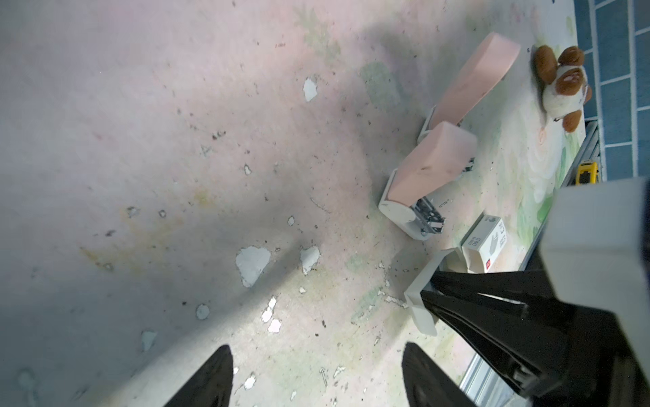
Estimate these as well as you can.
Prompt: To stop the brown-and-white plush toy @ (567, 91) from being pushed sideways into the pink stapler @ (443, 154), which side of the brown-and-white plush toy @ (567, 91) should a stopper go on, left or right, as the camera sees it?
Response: Left

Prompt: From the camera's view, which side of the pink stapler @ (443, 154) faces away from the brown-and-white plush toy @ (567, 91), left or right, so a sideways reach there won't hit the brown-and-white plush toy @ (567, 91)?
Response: Left

